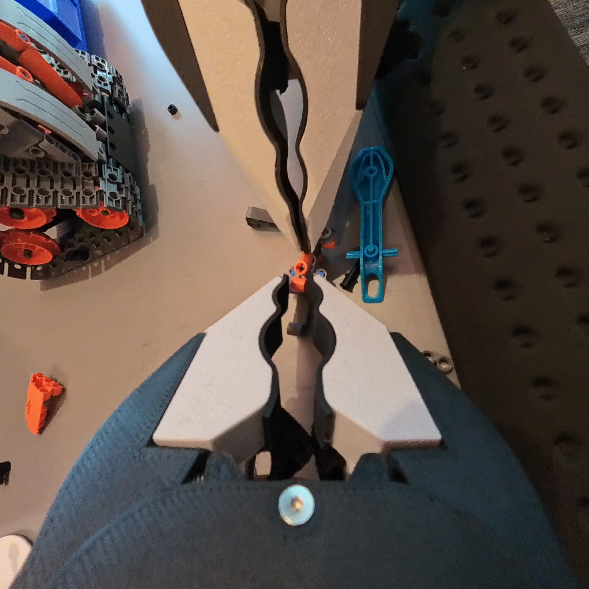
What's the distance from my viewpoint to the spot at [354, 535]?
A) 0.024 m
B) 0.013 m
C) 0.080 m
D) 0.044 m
D
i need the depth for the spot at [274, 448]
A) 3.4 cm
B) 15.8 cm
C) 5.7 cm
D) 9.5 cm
B
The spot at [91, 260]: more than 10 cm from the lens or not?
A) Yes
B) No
A
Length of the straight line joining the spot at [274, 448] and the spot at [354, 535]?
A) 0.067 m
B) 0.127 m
B
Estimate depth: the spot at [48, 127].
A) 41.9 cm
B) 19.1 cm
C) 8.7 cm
B
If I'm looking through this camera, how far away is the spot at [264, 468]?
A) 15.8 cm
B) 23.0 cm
A
